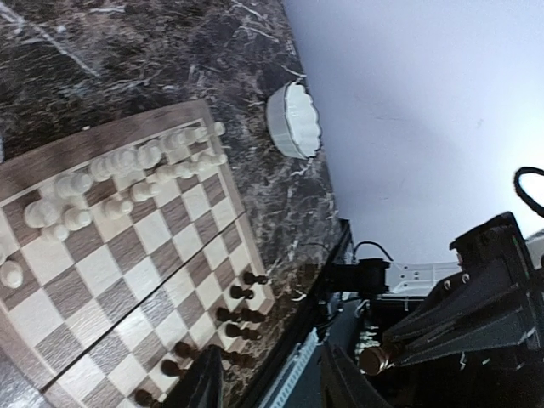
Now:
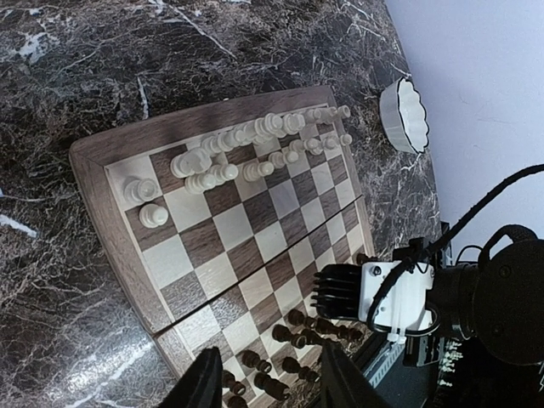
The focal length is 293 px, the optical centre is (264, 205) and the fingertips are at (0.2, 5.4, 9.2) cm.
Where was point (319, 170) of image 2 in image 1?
[191, 194]
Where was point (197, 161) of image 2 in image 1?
[42, 217]
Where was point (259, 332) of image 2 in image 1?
[146, 371]
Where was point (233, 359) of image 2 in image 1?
[125, 402]
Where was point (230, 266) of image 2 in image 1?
[102, 312]
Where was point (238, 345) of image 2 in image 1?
[127, 387]
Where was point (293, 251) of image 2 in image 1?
[169, 284]
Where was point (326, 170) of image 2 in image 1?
[200, 192]
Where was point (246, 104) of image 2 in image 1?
[105, 133]
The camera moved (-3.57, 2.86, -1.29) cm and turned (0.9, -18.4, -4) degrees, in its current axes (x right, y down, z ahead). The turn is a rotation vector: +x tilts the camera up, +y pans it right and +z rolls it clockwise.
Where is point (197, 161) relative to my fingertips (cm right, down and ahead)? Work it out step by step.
Same point in image 1: (42, 217)
Lens distortion: noticeable, but triangulation still works here
Corrected for the turn = (42, 217) rotated by (-0.9, 18.4, 4) degrees = (164, 209)
Parallax in y = 209 - 161 = 48 px
Pixels from centre = 209 - 205 = 4 px
Depth = (focal length * move down - pixels from centre * move ahead) / parallax = (293 * 2.86 - 4 * (-1.29)) / 48 = (837.98 - (-5.16)) / 48 = 843.14 / 48 = 17.6 cm
Right of the camera = (x - centre x) * depth / focal length = (197 - 264) * 17.6 / 293 = -4.0 cm
Down from the camera = (y - centre y) * depth / focal length = (161 - 205) * 17.6 / 293 = -2.6 cm
Offset = (right, down, depth) - fingertips = (-4.0, -2.6, 17.6) - (0.2, 5.4, 9.2) = (-4.2, -8.0, 8.4) cm
Is that point where the fingertips would close? no
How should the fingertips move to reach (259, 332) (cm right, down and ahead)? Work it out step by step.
Same point in image 1: (146, 371)
Lens distortion: too large to triangulate
Estimated depth ≈ 24.7 cm
Right of the camera ≈ -0.4 cm
Down from the camera ≈ 11.5 cm
Offset = (right, down, depth) - fingertips = (-0.4, 11.5, 24.7) - (0.2, 5.4, 9.2) = (-0.6, 6.1, 15.5) cm
Is that point where the fingertips would close? no
